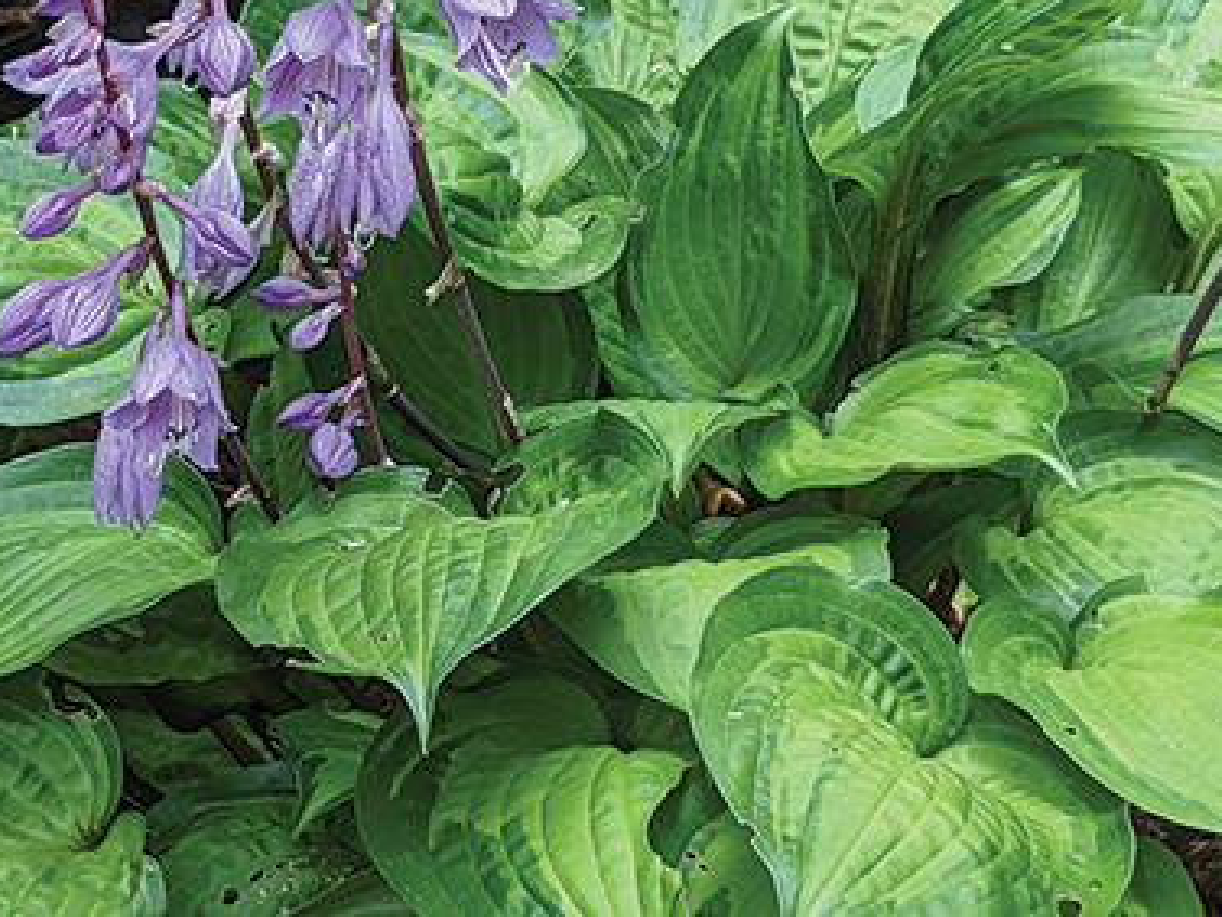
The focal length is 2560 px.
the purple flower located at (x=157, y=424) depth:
55.3 centimeters.
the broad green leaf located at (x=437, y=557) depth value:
58.0 centimeters.
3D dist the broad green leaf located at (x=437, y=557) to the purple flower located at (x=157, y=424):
7.4 centimeters.
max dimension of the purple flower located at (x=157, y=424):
4.9 centimeters.
